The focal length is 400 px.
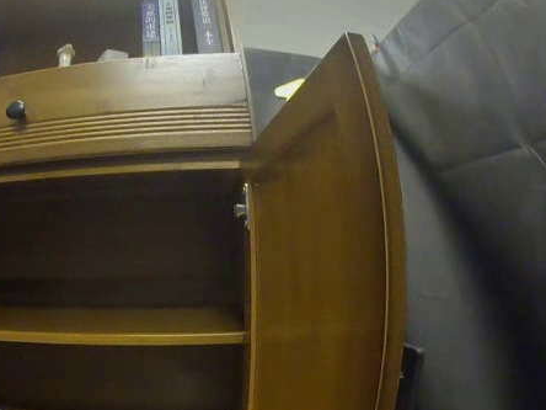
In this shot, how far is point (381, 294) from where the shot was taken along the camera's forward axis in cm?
17.4

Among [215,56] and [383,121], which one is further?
[215,56]

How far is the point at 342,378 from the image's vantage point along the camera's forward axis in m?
0.20

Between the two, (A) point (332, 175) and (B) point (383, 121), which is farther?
(A) point (332, 175)

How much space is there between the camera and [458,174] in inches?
37.70

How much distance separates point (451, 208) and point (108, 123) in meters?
0.88

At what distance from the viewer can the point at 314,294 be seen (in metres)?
0.26

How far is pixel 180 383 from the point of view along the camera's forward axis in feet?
2.26

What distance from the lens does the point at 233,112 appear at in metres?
0.45

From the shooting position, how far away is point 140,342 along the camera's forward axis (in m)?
0.39

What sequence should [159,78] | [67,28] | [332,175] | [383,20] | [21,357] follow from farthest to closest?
[383,20] → [67,28] → [21,357] → [159,78] → [332,175]

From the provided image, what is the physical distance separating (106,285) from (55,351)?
194 mm

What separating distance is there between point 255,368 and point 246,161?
26.2cm

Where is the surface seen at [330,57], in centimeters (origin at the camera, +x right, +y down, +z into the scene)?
(3.8, -9.6, 21.5)

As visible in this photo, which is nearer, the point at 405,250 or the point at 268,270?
the point at 405,250

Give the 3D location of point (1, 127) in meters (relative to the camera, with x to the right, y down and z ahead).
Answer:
(-0.315, -0.121, 0.389)

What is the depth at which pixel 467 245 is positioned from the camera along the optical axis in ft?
3.02

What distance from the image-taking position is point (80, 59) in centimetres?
75.6

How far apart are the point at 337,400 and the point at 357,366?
0.04 m

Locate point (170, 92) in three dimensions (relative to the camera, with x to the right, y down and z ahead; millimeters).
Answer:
(-113, -154, 445)

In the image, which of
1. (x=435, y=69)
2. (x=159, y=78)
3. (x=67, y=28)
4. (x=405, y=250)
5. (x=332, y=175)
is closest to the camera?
(x=405, y=250)

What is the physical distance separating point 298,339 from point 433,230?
894 millimetres

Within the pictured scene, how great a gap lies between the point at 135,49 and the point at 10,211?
0.48 metres
